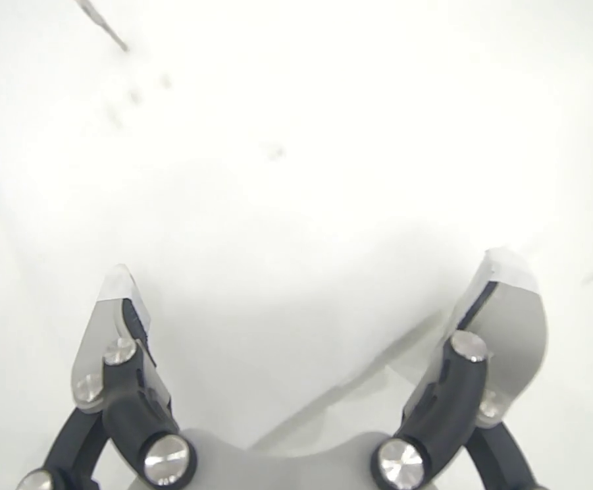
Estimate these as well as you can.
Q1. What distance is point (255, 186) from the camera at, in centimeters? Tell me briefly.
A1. Maybe 13.9 centimetres.

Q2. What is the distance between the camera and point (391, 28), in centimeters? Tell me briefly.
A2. Roughly 15.3 centimetres.

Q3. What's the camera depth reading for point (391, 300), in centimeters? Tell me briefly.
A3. 13.0 centimetres.

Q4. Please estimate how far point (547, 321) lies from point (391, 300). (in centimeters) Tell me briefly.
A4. roughly 6.2 centimetres

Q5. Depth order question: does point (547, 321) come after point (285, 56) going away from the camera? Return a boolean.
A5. False

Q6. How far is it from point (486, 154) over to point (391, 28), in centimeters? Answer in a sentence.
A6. I'd say 7.5 centimetres.

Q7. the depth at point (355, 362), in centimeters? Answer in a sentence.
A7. The camera is 12.6 centimetres from point (355, 362).

